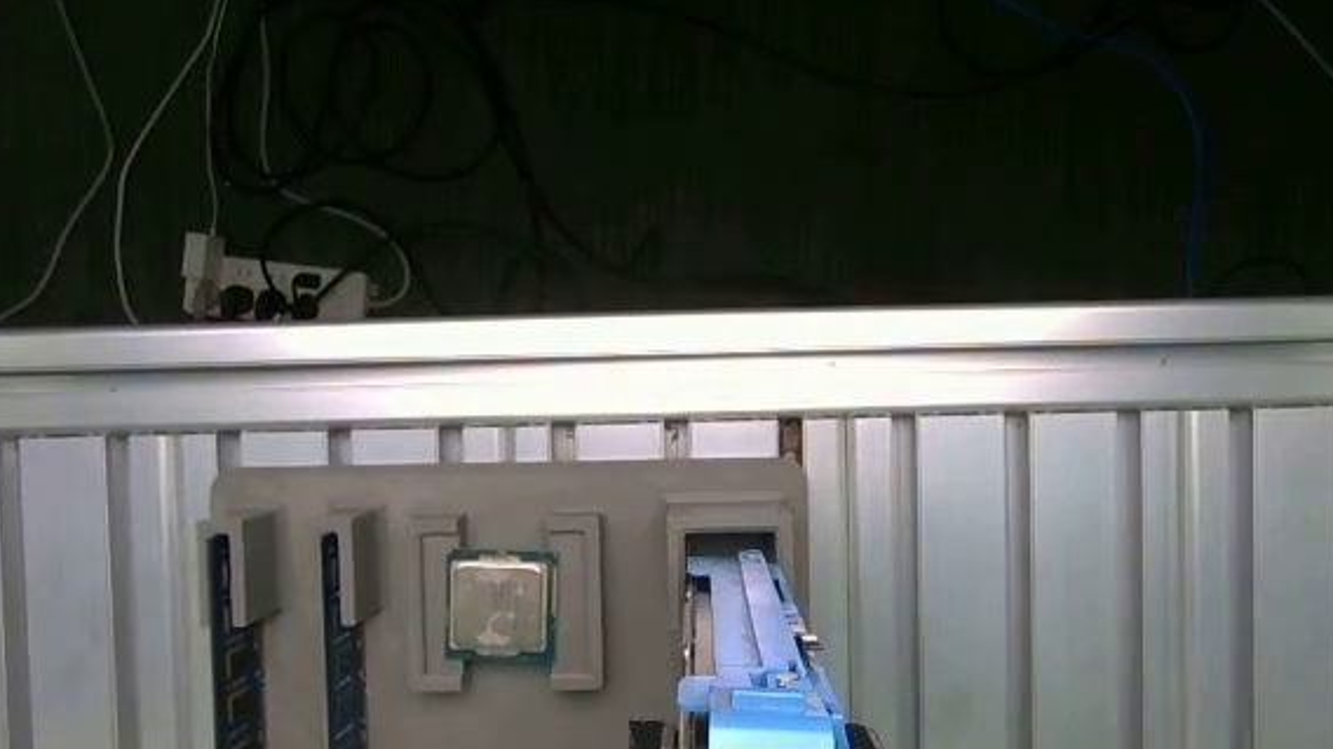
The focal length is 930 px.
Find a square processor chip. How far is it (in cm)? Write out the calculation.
Position in the image: (501, 606)
Endpoints: (501, 552), (501, 660)
Apparent size = 660 - 552 = 108 px
Real size ~ 3.6 cm
Distance from the camera = focal length * real size / apparent size = 930 * 3.6 / 108 = 31.0 cm
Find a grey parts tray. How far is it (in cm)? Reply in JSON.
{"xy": [632, 498], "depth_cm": 31.9}
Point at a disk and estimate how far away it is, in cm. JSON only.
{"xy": [749, 616], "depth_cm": 20.1}
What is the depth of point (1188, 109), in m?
1.146
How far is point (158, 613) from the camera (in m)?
0.328
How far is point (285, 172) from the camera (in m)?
1.153
